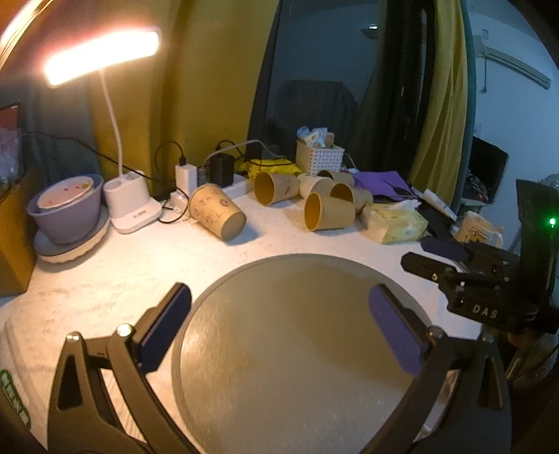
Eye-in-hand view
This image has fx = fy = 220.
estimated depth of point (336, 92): 69.0cm
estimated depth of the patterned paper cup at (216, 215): 31.3cm
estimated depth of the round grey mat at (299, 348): 19.3cm
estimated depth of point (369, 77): 80.9cm
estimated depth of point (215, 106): 37.6cm
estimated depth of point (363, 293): 26.5cm
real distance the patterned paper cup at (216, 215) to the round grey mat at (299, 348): 21.8cm
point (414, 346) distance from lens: 6.1cm
